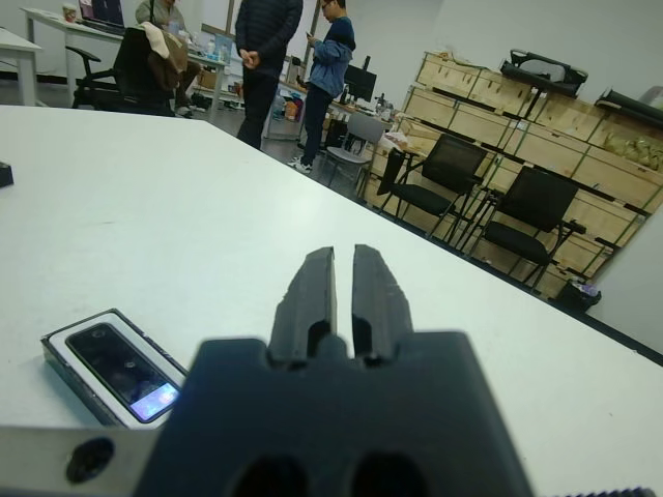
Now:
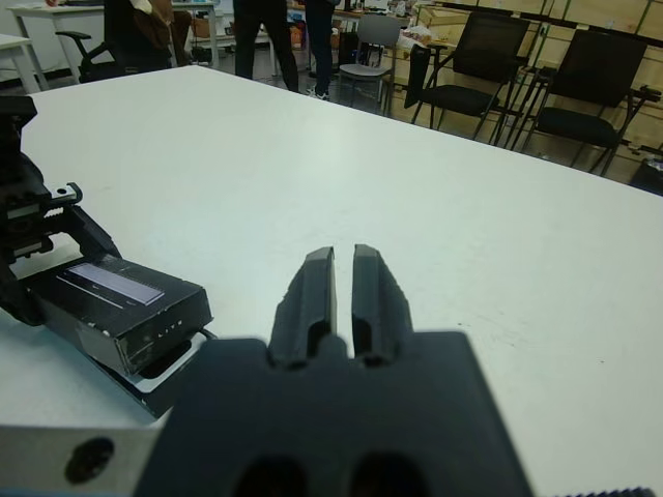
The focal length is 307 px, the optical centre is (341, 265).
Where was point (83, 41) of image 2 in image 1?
[91, 62]
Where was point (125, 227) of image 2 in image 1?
[120, 264]
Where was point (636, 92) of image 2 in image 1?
[566, 224]
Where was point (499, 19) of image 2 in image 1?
[464, 143]
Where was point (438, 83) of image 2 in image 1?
[408, 182]
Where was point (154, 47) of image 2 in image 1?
[161, 87]
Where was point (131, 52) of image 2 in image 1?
[135, 84]
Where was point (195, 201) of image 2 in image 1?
[190, 251]
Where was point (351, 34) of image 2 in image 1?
[341, 122]
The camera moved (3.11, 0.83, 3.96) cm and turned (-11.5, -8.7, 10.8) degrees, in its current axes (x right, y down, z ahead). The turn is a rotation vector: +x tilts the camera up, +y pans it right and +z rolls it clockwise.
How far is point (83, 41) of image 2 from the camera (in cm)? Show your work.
In image 1: (91, 62)
Lens distortion: too large to triangulate
Depth ~ 164.5 cm
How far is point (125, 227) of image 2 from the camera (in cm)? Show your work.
In image 1: (120, 264)
Lens distortion: small
Corrected for the turn = (120, 264) rotated by (11.5, 8.7, -10.8) degrees = (181, 239)
Parallax in x = 181 - 125 = 56 px
Pixels from centre = 181 - 341 = -160 px
Depth = (focal length * move right - pixels from centre * move ahead) / parallax = (307 * 3.11 - (-160) * 3.96) / 56 = (954.77 - (-633.6)) / 56 = 1588.37 / 56 = 28.4 cm
